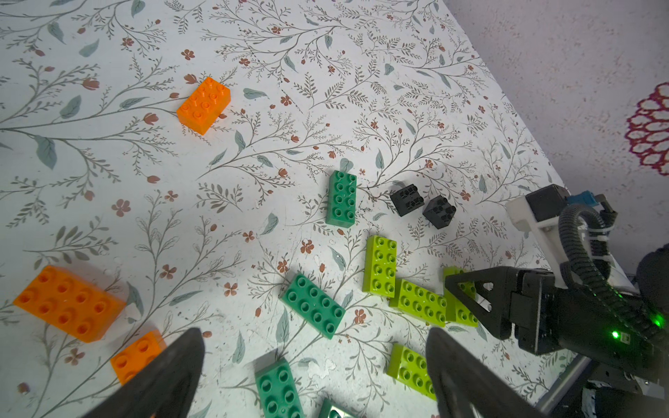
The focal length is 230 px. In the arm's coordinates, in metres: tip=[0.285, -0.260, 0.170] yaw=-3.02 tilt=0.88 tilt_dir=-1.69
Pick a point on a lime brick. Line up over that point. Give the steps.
Lime brick: at (414, 299)
Going straight down, the gripper lands at: (275, 318)
Error right in the image ≈ 0.159 m
Error up in the image ≈ 0.017 m
Image right, in the arm's axes = (cos(yaw), sin(yaw)) = (cos(-3.02), sin(-3.02)) = (-0.993, -0.121)
Image up, in the arm's axes = (-sin(yaw), cos(yaw)) = (0.121, -0.993)
Move = error right × image right + error up × image up = 0.159 × (-0.993, -0.121) + 0.017 × (0.121, -0.993) = (-0.156, -0.036) m
New position = tip + move = (0.285, -0.260) + (-0.156, -0.036) = (0.129, -0.296) m
Length of the move = √((-0.156)² + (-0.036)²) = 0.160 m
Lined up before the move (within 0.02 m)? 0.160 ≥ 0.02, so no
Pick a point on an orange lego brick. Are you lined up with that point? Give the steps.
Orange lego brick: at (59, 298)
Going straight down, the gripper lands at: (275, 318)
Error right in the image ≈ -0.177 m
Error up in the image ≈ 0.018 m
Image right, in the arm's axes = (cos(yaw), sin(yaw)) = (cos(-3.02), sin(-3.02)) = (-0.993, -0.121)
Image up, in the arm's axes = (-sin(yaw), cos(yaw)) = (0.121, -0.993)
Move = error right × image right + error up × image up = -0.177 × (-0.993, -0.121) + 0.018 × (0.121, -0.993) = (0.178, 0.004) m
New position = tip + move = (0.285, -0.260) + (0.178, 0.004) = (0.463, -0.256) m
Length of the move = √(0.178² + 0.004²) = 0.178 m
Lined up (within 0.02 m)? 0.178 ≥ 0.02, so no
